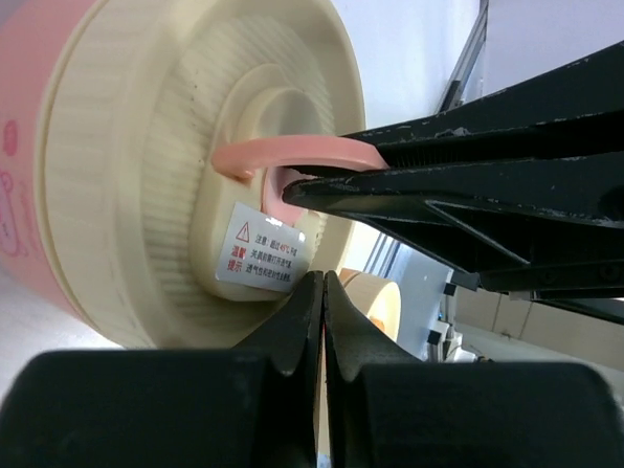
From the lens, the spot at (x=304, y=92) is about 0.130 metres away.
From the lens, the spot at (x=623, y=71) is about 0.092 metres away.
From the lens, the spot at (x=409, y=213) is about 0.118 metres away.
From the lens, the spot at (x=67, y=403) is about 0.032 metres away.
